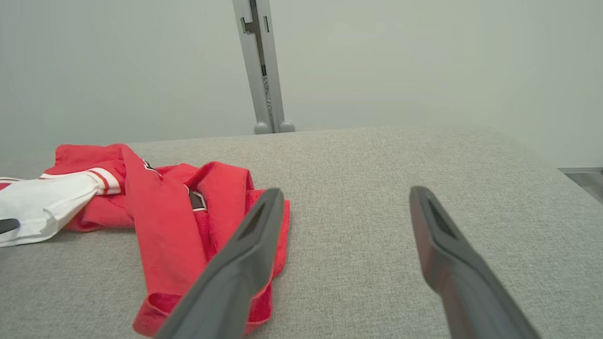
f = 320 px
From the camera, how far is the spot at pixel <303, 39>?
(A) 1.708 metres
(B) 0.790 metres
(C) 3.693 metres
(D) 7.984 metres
(B) 0.790 metres
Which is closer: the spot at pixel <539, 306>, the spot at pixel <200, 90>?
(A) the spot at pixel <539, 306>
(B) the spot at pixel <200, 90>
(A) the spot at pixel <539, 306>
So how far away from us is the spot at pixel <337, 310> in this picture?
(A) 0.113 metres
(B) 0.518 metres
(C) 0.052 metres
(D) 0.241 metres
(D) 0.241 metres
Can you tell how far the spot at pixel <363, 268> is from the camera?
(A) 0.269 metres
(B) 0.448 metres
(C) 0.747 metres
(A) 0.269 metres
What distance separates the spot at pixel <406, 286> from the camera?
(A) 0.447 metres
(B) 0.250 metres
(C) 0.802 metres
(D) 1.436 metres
(B) 0.250 metres
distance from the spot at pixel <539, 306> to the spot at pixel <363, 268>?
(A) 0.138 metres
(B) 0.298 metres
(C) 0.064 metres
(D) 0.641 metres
(A) 0.138 metres
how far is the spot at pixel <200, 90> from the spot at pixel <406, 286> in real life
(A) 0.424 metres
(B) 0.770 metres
(B) 0.770 metres
